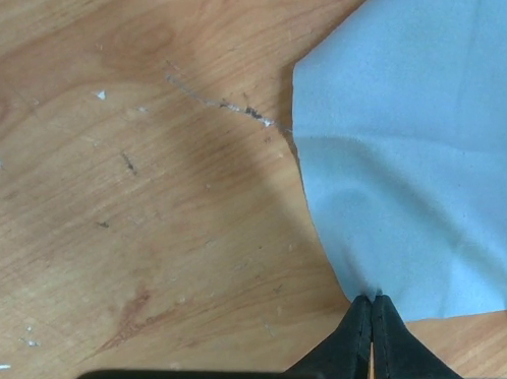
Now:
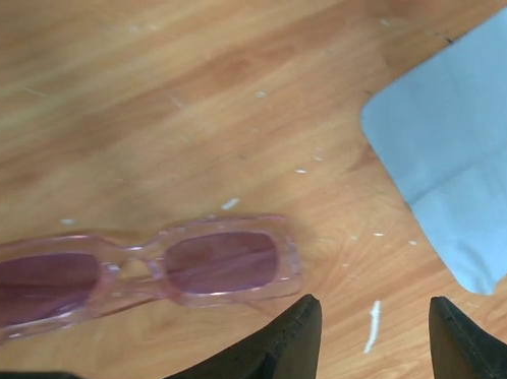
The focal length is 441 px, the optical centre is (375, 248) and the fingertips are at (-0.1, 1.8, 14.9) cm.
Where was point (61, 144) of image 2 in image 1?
out of view
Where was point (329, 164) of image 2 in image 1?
[56, 347]
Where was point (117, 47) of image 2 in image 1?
out of view
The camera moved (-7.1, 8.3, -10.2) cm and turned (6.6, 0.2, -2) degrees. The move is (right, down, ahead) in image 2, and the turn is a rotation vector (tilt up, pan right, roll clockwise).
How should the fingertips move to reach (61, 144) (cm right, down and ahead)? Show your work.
Match in image 1: out of view, so can't triangulate
Depth by eye ≈ 18.7 cm
Right of the camera ≈ -13.5 cm
Down from the camera ≈ -4.5 cm
From the fingertips = (right, down, depth) − fingertips = (-13.5, -4.5, 18.7) − (-0.1, 1.8, 14.9) = (-13.4, -6.3, 3.8) cm
Between the fingers? no
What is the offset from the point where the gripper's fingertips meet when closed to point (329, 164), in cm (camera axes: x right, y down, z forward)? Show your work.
Match in image 1: (56, 347)
Lens distortion: small
Corrected for the turn = (56, 347) rotated by (-6.6, -0.2, 2) degrees = (39, 391)
Parallax in x = 39 − 329 = -290 px
Pixels from centre = 39 − 375 = -336 px
Depth = (focal length × move right − pixels from centre × move ahead) ÷ parallax = (441 × (-7.1) − (-336) × (-10.2)) ÷ (-290) = (-3131.1 − 3427.2) ÷ (-290) = -6558.3 ÷ (-290) = 22.6 cm
Right of the camera = (x − centre x) × depth ÷ focal length = (329 − 375) × 22.6 ÷ 441 = -2.4 cm
Down from the camera = (y − centre y) × depth ÷ focal length = (164 − 248) × 22.6 ÷ 441 = -4.3 cm
From the fingertips = (right, down, depth) − fingertips = (-2.4, -4.3, 22.6) − (-0.1, 1.8, 14.9) = (-2.3, -6.1, 7.7) cm
Between the fingers? no
